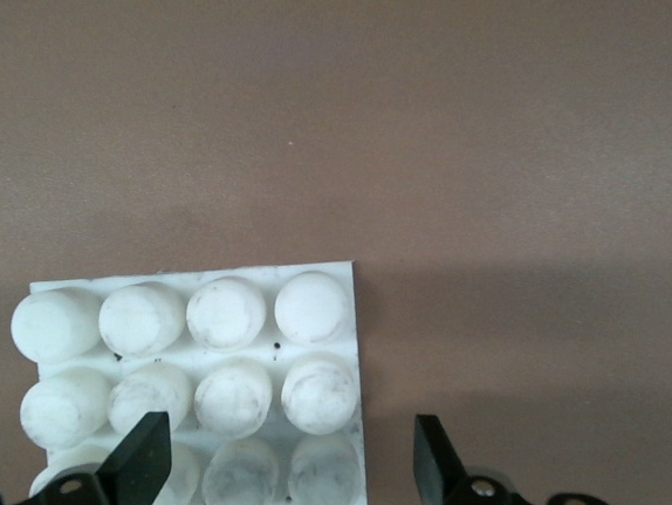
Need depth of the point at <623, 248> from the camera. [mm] ~183 millimeters
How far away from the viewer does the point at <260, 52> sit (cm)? ~17.8 centimeters
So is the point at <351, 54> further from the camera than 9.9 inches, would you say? No
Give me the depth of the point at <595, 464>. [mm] ~184 millimeters
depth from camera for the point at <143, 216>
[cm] ~17.9 centimeters
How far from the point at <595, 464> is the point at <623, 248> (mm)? ~89 millimeters
